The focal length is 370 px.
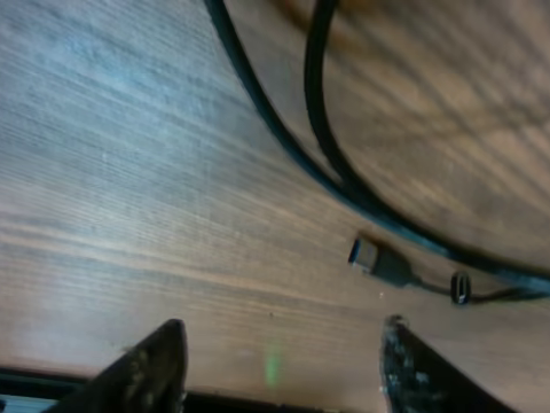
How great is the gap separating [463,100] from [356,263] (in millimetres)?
83

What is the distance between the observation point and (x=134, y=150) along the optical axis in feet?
0.43

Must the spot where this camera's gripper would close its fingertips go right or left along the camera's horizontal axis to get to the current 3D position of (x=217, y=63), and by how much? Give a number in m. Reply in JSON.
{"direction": "left", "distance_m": 0.018}

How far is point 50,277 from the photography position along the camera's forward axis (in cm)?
19.1

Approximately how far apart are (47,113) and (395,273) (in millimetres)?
160

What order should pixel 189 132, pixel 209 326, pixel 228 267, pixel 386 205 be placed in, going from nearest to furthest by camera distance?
pixel 189 132
pixel 386 205
pixel 228 267
pixel 209 326

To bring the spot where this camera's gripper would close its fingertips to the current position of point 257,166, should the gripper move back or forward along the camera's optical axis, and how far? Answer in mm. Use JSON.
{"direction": "forward", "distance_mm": 41}

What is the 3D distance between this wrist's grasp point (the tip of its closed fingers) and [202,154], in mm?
69

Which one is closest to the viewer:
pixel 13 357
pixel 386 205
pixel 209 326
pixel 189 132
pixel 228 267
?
pixel 189 132

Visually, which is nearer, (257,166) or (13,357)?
(257,166)

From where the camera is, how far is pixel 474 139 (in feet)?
0.42

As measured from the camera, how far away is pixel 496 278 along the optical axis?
19.9 centimetres

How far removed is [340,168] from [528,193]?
3.19 inches

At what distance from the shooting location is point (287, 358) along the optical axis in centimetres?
28.3

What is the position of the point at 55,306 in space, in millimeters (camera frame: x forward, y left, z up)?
(215, 125, -57)

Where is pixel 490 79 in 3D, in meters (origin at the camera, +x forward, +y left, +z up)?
(0.111, -0.066, 0.039)

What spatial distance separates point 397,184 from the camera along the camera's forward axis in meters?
0.14

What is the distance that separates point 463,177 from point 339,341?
16.1 centimetres

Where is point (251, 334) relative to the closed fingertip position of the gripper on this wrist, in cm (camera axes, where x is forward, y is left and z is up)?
(15.3, 1.7, -5.1)

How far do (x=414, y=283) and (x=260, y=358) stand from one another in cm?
13.9

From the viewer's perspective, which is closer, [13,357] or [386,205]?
[386,205]

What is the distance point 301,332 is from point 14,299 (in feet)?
0.56

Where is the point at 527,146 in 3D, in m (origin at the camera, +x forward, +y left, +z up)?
(0.130, -0.091, 0.022)

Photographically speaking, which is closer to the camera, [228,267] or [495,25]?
[495,25]

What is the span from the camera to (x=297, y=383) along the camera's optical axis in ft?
1.09

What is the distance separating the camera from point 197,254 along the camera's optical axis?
0.582ft

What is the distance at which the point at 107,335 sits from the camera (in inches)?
9.72
